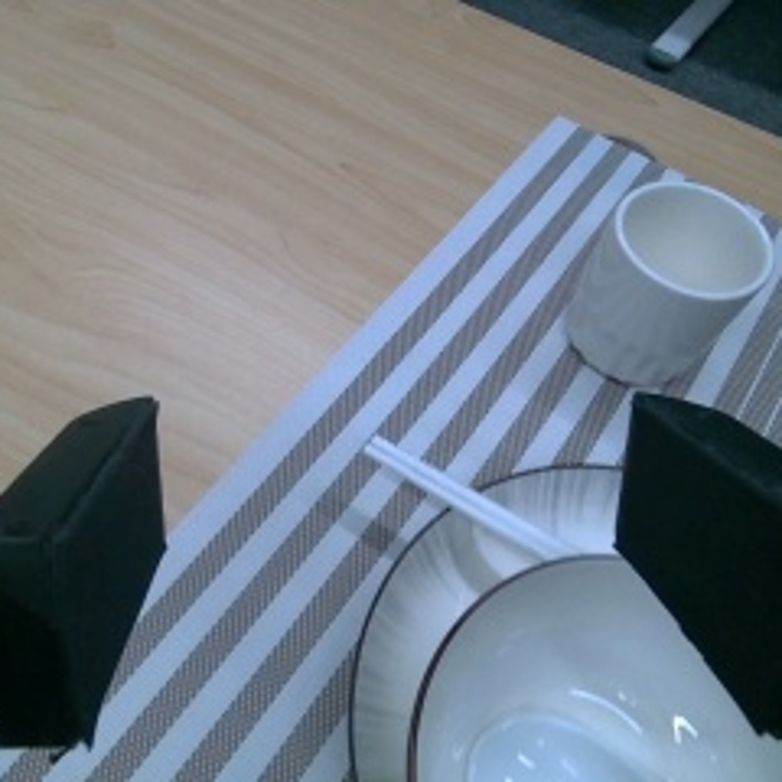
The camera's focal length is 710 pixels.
I'm wondering whether the white cup at (708, 236) is less wide than 0.09 meters.
A. No
B. Yes
=> B
The white cup at (708, 236) is how far from the camera?
A. 0.170 meters
B. 0.960 meters
C. 0.539 meters
D. 0.303 meters
=> D
